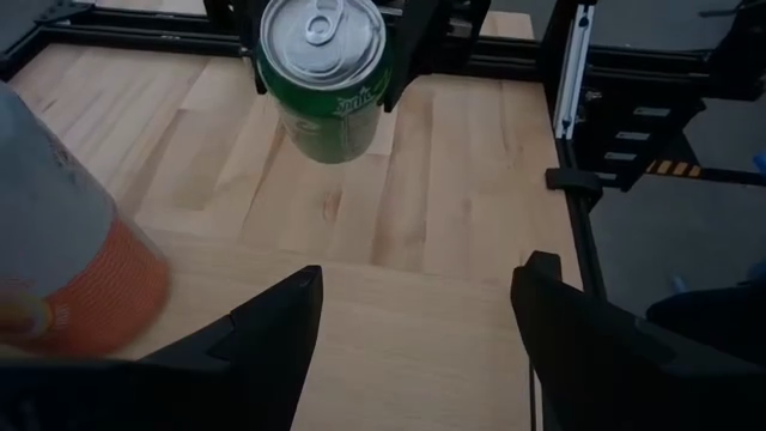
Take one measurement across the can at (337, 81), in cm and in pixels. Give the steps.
Real size ≈ 5.9 cm
Edges: (263, 81), (387, 81)
Size in the image = 387 − 263 = 124 px
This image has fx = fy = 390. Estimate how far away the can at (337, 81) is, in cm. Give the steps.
Distance = focal length × real size ÷ size in the image = 390 × 5.9 ÷ 124 = 18.6 cm
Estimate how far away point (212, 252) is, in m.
0.206
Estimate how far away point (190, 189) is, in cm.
41.0
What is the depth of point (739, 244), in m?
1.313
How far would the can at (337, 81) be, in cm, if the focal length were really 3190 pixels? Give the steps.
Distance = focal length × real size ÷ size in the image = 3190 × 5.9 ÷ 124 = 151.8 cm
